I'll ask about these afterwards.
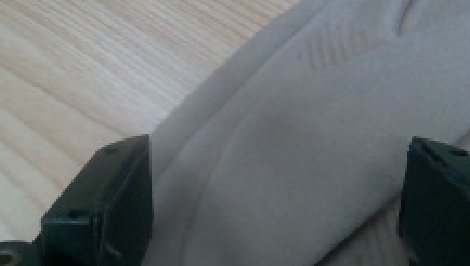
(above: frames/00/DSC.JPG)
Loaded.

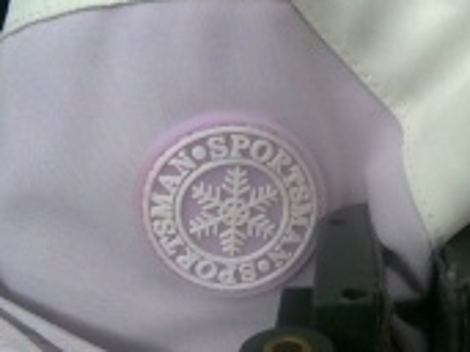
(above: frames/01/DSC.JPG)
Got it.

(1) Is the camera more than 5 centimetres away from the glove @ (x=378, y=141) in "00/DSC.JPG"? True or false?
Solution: True
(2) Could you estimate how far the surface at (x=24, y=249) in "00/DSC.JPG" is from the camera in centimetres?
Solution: Around 6.3 centimetres
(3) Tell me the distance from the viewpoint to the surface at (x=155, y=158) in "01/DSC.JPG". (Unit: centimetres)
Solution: Around 8.8 centimetres
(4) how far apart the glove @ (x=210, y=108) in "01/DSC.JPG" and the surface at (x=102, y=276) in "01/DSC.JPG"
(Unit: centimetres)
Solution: Around 3.0 centimetres
